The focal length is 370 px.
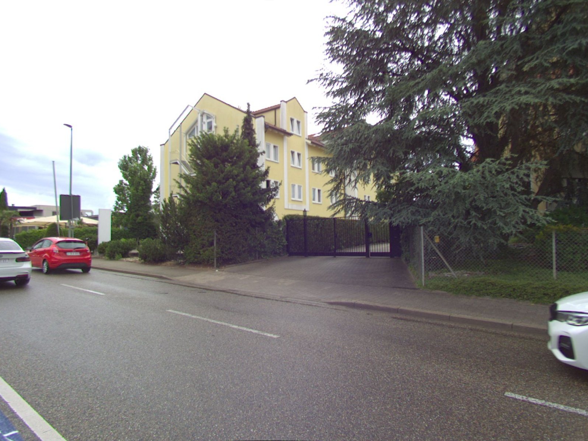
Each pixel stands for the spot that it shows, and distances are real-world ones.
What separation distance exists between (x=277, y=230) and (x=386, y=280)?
817 centimetres

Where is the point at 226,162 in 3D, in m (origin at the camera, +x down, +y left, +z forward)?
(-2.46, 2.97, 15.97)

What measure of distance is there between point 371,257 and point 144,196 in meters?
32.8

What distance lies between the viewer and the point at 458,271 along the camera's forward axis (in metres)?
10.8

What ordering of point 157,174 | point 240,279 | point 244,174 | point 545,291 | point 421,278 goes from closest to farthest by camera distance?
point 545,291
point 421,278
point 240,279
point 244,174
point 157,174

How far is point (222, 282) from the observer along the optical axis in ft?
40.1

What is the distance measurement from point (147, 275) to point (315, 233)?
10.1m

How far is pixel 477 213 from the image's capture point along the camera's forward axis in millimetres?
10329

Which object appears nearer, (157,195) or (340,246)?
(340,246)

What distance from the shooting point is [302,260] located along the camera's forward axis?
1682 centimetres

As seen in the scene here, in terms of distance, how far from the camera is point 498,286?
8616 mm

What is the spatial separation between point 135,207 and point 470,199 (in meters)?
39.0

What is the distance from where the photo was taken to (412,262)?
500 inches

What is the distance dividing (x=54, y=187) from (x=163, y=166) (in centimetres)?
1219

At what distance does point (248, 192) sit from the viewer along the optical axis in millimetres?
16215

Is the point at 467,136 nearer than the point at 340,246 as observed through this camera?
Yes

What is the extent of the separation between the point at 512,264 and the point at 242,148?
10947mm

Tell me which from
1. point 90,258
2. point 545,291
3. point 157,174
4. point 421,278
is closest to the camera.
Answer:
point 545,291

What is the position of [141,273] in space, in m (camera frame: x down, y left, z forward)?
(2.05, 6.07, 14.24)

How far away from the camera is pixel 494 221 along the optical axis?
9.24 meters

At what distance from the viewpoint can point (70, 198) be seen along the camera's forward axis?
22824 mm

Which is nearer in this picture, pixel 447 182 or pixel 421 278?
pixel 447 182

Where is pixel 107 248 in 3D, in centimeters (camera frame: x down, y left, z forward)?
(165, 1129, 2150)
